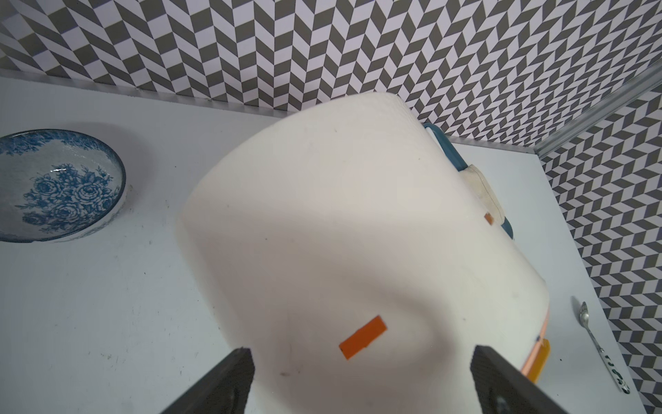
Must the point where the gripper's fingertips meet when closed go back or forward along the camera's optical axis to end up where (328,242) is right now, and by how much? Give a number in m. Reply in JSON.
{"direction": "forward", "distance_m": 0.023}

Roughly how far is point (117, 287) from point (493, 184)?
702mm

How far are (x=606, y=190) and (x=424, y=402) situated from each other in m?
0.780

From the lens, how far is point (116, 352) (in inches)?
9.80

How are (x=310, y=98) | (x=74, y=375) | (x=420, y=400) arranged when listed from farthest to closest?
(x=310, y=98)
(x=74, y=375)
(x=420, y=400)

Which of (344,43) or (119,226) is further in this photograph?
(344,43)

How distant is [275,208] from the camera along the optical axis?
122 millimetres

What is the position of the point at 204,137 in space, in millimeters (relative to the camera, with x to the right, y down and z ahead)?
(-227, -121, 363)

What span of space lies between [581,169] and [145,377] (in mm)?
960

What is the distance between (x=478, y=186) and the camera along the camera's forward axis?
19.92 inches

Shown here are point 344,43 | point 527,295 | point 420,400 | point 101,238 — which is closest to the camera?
point 420,400

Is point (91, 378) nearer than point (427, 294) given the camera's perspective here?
No

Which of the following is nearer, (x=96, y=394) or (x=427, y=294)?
(x=427, y=294)

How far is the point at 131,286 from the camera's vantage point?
272mm

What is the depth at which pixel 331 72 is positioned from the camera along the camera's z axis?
387mm

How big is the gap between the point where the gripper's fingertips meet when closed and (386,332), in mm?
22

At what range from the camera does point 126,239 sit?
285 mm

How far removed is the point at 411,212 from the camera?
13.0 cm

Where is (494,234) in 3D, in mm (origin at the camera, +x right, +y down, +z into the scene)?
(91, 8, 146)

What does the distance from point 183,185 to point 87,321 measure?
0.174 m

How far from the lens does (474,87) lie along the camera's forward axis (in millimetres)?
458

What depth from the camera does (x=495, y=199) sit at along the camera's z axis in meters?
0.496

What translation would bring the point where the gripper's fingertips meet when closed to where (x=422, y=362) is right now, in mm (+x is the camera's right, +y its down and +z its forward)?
(33, 10, 10)

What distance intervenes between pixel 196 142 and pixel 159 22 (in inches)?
5.39

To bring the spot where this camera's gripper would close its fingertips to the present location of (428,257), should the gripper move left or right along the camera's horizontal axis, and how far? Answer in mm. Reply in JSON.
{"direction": "right", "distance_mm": 41}

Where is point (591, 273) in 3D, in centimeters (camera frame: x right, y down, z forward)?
(63.7, 12.8, 60.9)

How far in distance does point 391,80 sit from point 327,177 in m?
0.373
